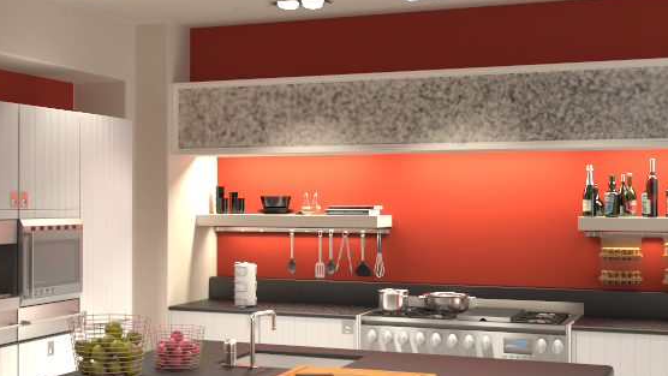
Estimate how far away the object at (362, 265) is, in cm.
765.5
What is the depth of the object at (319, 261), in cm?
781.8
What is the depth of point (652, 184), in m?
6.62
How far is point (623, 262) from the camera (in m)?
6.79
